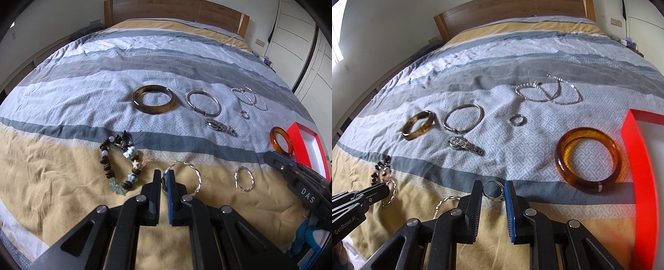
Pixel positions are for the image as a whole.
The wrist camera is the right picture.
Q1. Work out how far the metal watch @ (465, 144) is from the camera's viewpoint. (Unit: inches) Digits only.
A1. 7.5

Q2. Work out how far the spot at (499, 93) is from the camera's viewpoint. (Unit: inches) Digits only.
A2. 10.2

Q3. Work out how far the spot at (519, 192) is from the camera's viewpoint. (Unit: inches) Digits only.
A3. 5.0

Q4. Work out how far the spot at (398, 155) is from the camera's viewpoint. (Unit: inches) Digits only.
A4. 7.9

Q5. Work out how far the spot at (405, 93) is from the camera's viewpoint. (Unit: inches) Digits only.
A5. 18.1

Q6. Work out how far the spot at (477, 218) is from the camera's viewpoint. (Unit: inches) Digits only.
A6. 2.9

